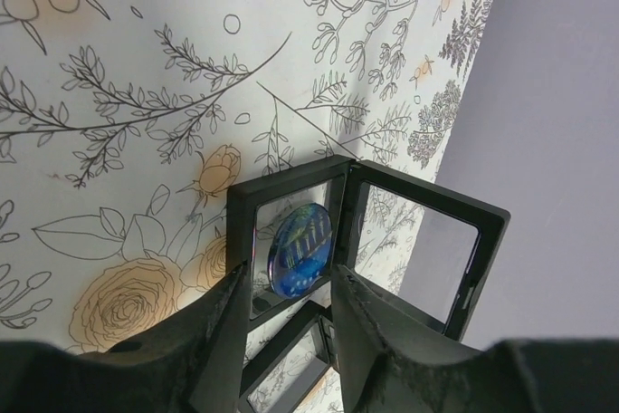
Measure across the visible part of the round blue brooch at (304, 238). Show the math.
True size ≈ 4.4 cm
Edges: (283, 298), (316, 204)
Size in the image = √((316 − 283)² + (298 − 204)²) = 100 px
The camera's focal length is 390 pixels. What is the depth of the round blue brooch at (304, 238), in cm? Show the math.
Depth = focal length × true size ÷ size in the image = 390 × 4.4 ÷ 100 = 17.2 cm
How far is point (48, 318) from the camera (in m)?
0.114
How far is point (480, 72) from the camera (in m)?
0.282
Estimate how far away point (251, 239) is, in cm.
15.3
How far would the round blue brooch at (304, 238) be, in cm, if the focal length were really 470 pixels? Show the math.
Depth = focal length × true size ÷ size in the image = 470 × 4.4 ÷ 100 = 20.7 cm
